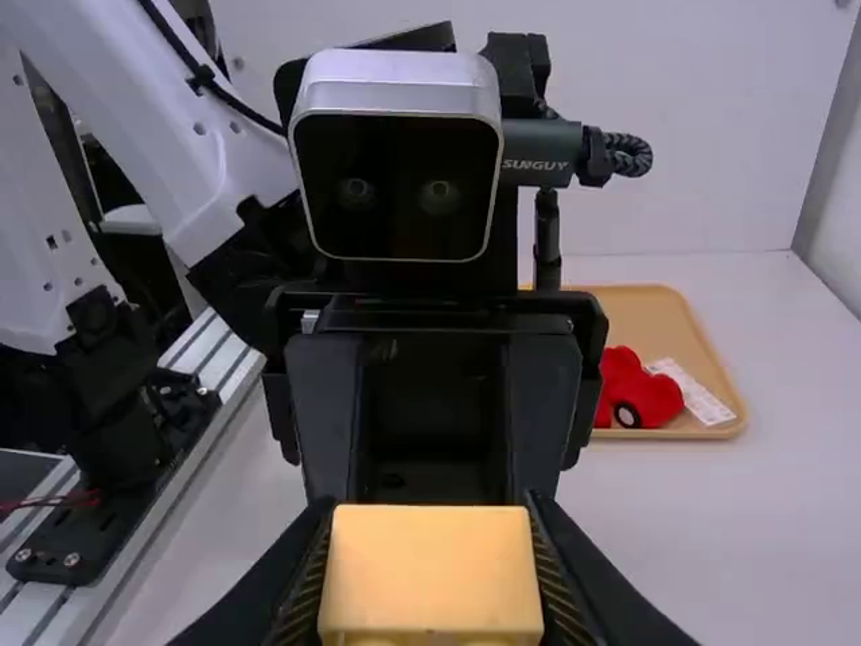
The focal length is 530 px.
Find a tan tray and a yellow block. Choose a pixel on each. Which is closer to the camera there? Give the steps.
Tan tray: pixel (653, 322), depth ≈ 62.2 cm
Yellow block: pixel (417, 575), depth ≈ 7.5 cm
Comparison: 7.5 < 62.2
Closer to the camera: yellow block
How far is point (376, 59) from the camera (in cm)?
10.3
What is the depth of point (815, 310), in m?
0.622
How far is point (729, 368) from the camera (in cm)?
54.8
